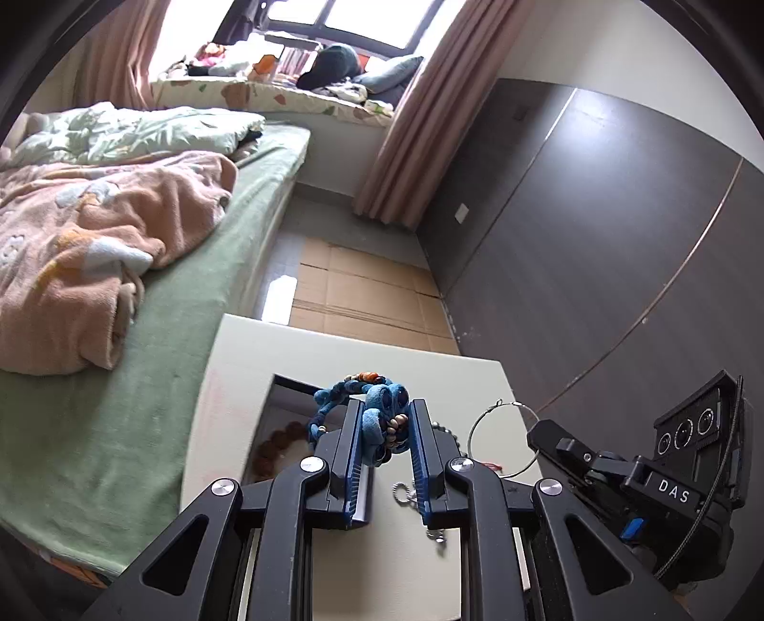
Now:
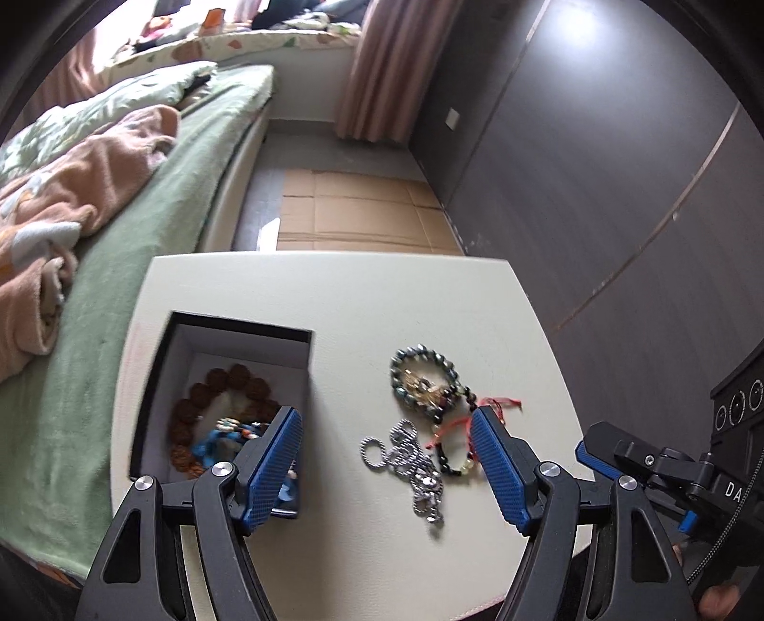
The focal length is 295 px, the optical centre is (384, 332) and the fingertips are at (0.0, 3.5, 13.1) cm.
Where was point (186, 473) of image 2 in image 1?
[266, 480]
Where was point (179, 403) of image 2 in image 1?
[263, 443]
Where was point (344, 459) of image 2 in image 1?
[380, 495]
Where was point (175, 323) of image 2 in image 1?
[274, 383]
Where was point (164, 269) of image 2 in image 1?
[234, 327]
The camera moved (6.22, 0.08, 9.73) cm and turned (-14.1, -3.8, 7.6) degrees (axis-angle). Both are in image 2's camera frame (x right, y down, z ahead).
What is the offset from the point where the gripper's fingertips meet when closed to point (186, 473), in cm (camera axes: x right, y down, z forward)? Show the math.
In image 1: (266, 480)
Lens distortion: too large to triangulate
Estimated depth ≈ 14.6 cm
Right of the camera ≈ -13.1 cm
Down from the camera ≈ 9.4 cm
Offset = (right, down, depth) - fingertips = (-13.1, 9.4, 14.6) - (0.0, 3.5, 13.1) = (-13.1, 5.9, 1.5) cm
Between the fingers? no
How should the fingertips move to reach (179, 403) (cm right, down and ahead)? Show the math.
In image 1: (263, 443)
Lens distortion: too large to triangulate
Estimated depth ≈ 16.9 cm
Right of the camera ≈ -14.6 cm
Down from the camera ≈ 5.1 cm
Offset = (right, down, depth) - fingertips = (-14.6, 5.1, 16.9) - (0.0, 3.5, 13.1) = (-14.6, 1.6, 3.8) cm
Between the fingers? no
